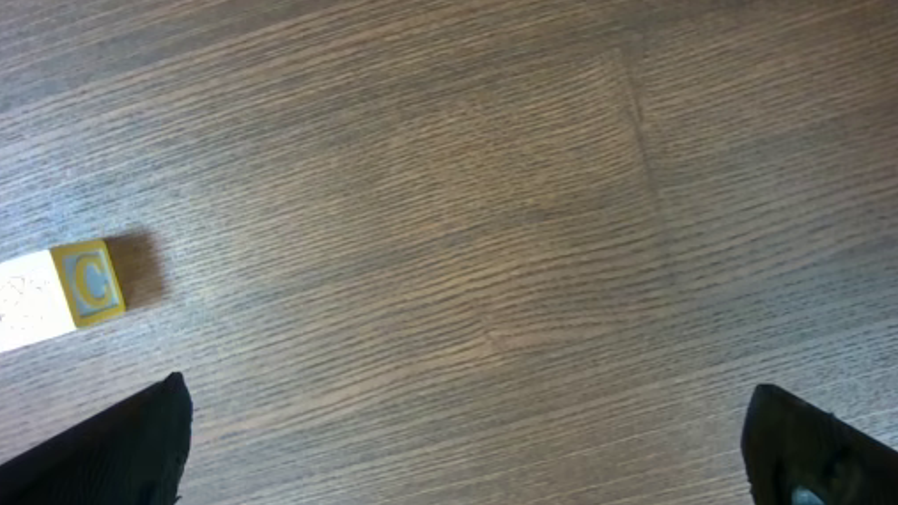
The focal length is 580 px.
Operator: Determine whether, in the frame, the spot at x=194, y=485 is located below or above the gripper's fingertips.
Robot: below
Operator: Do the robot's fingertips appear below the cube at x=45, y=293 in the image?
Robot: yes
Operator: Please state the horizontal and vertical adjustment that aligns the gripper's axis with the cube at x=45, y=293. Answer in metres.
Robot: left: 0.14m and down: 0.04m
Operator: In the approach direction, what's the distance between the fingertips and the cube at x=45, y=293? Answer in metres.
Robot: about 0.09m
